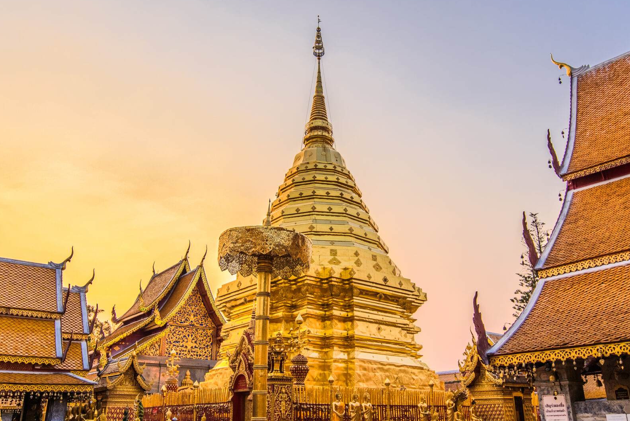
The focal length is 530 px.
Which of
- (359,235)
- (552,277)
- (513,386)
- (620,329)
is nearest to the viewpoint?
(620,329)

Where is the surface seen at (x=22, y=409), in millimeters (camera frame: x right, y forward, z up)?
(-7606, 13942, -5184)

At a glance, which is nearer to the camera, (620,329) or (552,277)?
(620,329)

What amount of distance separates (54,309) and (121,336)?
6379 mm

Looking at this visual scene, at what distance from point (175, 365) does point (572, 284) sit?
15230 millimetres

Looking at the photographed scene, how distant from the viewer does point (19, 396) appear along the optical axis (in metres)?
17.5

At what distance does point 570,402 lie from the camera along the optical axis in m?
7.28

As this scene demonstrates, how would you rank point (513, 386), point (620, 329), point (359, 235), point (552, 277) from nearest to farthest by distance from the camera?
point (620, 329) < point (552, 277) < point (513, 386) < point (359, 235)

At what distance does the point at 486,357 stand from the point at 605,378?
289 cm

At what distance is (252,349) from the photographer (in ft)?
32.3

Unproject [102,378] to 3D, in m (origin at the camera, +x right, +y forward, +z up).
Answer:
(-6.18, 15.55, -4.90)

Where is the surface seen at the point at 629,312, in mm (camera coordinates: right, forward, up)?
(4053, 6827, -1318)

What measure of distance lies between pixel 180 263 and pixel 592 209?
1630 centimetres

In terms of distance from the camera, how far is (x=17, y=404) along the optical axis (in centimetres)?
1959

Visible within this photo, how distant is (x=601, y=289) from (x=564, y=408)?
5.88 ft

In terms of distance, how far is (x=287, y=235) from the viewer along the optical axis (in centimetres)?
897

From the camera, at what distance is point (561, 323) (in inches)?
292

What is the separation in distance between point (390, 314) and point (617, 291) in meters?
10.0

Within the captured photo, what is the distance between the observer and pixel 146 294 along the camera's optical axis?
22863 millimetres

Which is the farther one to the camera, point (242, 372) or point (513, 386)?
point (513, 386)

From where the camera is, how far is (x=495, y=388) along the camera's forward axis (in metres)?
14.0

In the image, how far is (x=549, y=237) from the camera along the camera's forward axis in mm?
9468

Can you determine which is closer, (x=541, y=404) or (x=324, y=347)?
(x=541, y=404)
